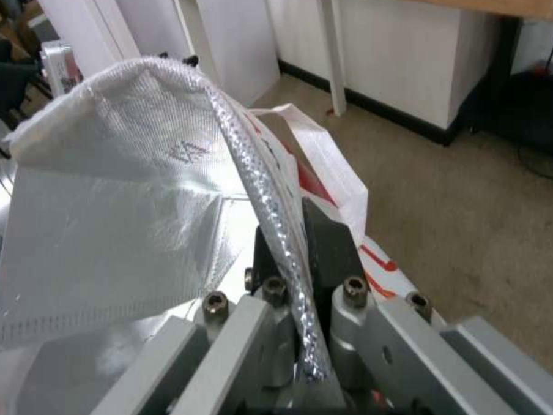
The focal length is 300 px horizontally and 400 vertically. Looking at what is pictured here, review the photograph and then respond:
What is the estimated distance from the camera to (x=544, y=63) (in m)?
0.907

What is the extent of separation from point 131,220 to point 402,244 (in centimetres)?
84.8

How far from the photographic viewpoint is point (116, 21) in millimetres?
1070

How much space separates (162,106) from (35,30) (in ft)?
11.487

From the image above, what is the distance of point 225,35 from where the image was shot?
1324 mm

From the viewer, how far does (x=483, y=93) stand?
1.024 meters

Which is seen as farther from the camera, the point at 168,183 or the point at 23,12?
the point at 23,12

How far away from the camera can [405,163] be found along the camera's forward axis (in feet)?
3.478

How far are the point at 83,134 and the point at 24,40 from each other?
11.702ft

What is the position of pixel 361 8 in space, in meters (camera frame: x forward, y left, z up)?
(1.040, -0.299, 0.522)

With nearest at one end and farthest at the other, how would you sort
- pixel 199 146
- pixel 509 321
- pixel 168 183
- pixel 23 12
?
pixel 199 146
pixel 168 183
pixel 509 321
pixel 23 12

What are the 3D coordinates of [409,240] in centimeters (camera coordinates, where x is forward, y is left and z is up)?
(90.4, -40.2, -7.5)

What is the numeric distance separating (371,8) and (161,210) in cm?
102.7

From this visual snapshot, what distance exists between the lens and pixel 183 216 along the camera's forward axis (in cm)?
21.8

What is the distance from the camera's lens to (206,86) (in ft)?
0.394

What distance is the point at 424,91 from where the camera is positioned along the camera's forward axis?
1.012 metres

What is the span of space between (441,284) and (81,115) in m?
0.879

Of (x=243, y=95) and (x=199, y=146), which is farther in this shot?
(x=243, y=95)

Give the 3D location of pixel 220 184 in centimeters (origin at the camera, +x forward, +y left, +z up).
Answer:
(20.2, 3.8, 1.1)

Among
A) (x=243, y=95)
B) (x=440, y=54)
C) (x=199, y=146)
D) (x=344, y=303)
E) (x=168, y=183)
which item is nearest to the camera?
(x=344, y=303)

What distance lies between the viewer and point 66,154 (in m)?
0.173

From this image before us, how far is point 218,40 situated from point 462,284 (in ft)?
3.798

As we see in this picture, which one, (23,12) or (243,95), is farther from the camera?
(23,12)
